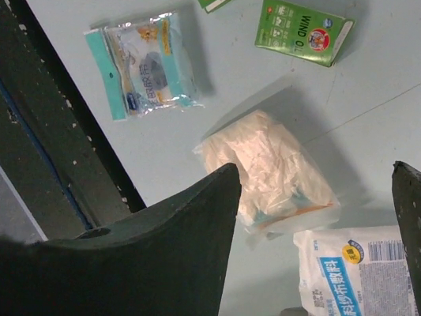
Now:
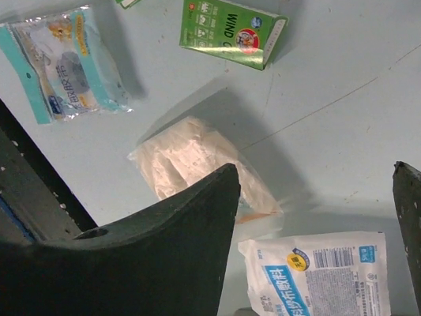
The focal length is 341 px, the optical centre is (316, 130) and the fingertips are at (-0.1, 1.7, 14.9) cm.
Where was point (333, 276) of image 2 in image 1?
[386, 270]
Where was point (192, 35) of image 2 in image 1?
[267, 35]
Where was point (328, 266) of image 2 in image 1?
[382, 259]
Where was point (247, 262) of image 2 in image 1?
[301, 254]
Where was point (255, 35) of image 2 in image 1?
[326, 34]
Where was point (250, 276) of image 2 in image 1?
[303, 269]
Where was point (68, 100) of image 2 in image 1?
[146, 96]
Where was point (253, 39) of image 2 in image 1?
[324, 37]
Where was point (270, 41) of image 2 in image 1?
[338, 40]
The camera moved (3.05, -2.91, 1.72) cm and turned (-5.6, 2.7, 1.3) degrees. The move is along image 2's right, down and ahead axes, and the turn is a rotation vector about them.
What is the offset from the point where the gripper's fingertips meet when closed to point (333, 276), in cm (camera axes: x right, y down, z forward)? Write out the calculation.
Match in image 1: (386, 270)
Lens distortion: small
Without the rotation = (386, 270) rotated by (5.6, -2.7, -1.3) degrees = (370, 230)
Shift in y = 230 - 276 = -46 px
Pixels from centre = 230 - 130 = 100 px
Depth = (focal length · move down - pixels from centre · move ahead) / shift = (341 · (-2.91) - 100 · 1.72) / (-46) = (-992.31 - 172) / (-46) = -1164.31 / (-46) = 25.3 cm
Right of the camera = (x - centre x) · depth / focal length = (333 - 316) · 25.3 / 341 = 1.3 cm
Down from the camera = (y - centre y) · depth / focal length = (276 - 130) · 25.3 / 341 = 10.8 cm
Offset = (right, down, depth) - fingertips = (1.3, 10.8, 25.3) - (-0.1, 1.7, 14.9) = (1.4, 9.1, 10.4) cm
Between the fingers? no
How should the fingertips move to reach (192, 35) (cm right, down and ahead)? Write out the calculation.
Match in image 1: (267, 35)
Lens distortion: small
Without the rotation = (267, 35) rotated by (5.6, -2.7, -1.3) degrees = (246, -2)
Shift in x = 246 - 192 = 54 px
Pixels from centre = 246 - 316 = -70 px
Depth = (focal length · move right - pixels from centre · move ahead) / shift = (341 · 3.05 - (-70) · 1.72) / 54 = (1040.05 - (-120.4)) / 54 = 1160.45 / 54 = 21.5 cm
Right of the camera = (x - centre x) · depth / focal length = (192 - 316) · 21.5 / 341 = -7.8 cm
Down from the camera = (y - centre y) · depth / focal length = (35 - 130) · 21.5 / 341 = -6.0 cm
Offset = (right, down, depth) - fingertips = (-7.8, -6.0, 21.5) - (-0.1, 1.7, 14.9) = (-7.7, -7.7, 6.6) cm
Between the fingers? no
